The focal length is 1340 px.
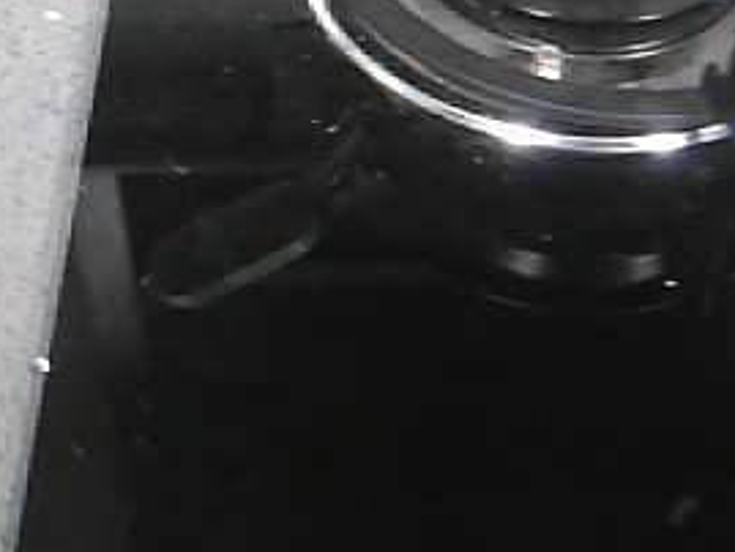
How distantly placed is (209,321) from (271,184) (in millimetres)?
47

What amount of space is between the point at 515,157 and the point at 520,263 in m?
0.04

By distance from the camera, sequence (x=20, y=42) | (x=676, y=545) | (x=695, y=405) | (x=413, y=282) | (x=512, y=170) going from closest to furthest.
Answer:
(x=676, y=545) < (x=695, y=405) < (x=413, y=282) < (x=512, y=170) < (x=20, y=42)

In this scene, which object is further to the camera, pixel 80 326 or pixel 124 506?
pixel 80 326

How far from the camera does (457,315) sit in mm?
338

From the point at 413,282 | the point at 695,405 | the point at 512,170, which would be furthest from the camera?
the point at 512,170

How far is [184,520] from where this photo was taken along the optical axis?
30.3 cm

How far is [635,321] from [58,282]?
14.6 centimetres

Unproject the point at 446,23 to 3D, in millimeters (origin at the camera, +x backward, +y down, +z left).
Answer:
(-389, -74, -23)

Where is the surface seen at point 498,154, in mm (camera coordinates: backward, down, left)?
(-371, -34, -37)

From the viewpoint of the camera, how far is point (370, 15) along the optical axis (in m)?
0.39

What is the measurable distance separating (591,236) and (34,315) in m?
0.14

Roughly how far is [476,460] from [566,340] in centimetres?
4.1

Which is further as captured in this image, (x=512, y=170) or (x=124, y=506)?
(x=512, y=170)

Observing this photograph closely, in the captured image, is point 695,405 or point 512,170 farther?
point 512,170

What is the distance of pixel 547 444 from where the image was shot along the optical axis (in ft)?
1.04

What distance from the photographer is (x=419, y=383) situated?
325 millimetres

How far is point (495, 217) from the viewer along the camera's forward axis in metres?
0.36

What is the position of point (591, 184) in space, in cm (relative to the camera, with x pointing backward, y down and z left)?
(-36.5, -2.5, -6.2)

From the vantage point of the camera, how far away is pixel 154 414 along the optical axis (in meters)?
0.32

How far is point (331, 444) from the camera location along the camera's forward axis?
315 millimetres

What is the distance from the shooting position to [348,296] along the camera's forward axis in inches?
13.43

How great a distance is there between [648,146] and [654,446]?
9.2cm
